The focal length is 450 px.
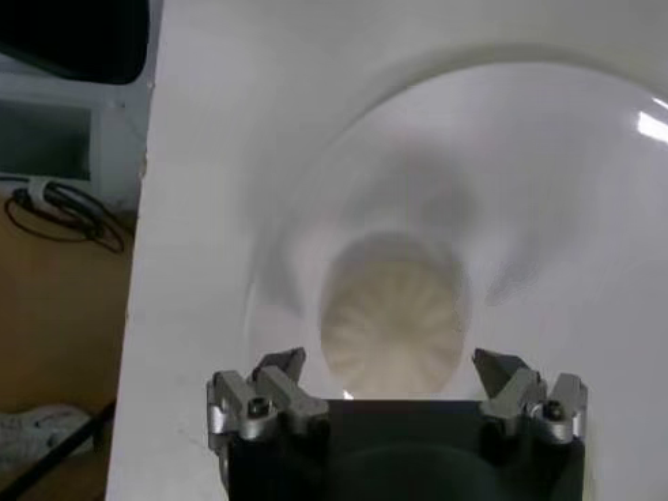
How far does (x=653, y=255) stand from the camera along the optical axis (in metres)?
0.258

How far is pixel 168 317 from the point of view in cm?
27.8

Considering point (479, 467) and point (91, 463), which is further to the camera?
point (91, 463)

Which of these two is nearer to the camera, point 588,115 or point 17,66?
point 588,115

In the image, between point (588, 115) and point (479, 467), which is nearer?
point (479, 467)

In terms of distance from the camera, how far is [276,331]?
0.854 feet

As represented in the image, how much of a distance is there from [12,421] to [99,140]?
62.9 centimetres

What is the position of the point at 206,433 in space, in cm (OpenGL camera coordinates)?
(-7.7, -11.0, -27.6)

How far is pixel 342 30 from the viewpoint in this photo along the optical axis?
275mm

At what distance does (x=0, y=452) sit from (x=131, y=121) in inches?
28.65

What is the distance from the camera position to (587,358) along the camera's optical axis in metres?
0.262

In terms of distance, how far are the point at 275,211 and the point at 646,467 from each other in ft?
0.906

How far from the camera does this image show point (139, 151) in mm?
805

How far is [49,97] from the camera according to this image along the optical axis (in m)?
0.800

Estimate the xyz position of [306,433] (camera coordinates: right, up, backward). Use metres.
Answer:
(-0.009, -0.059, -0.146)

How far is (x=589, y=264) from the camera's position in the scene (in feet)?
0.859

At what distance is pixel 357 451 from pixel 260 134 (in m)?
0.198

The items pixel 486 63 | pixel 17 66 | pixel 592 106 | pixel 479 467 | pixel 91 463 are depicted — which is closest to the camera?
pixel 479 467

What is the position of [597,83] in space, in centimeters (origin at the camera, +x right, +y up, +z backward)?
(14.7, 9.3, -24.0)

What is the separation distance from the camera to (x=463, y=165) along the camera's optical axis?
26.0 cm

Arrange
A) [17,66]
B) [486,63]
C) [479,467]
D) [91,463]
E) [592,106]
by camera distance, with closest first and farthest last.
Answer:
1. [479,467]
2. [592,106]
3. [486,63]
4. [17,66]
5. [91,463]

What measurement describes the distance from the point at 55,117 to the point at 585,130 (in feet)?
2.797

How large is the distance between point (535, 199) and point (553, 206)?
1.2 centimetres
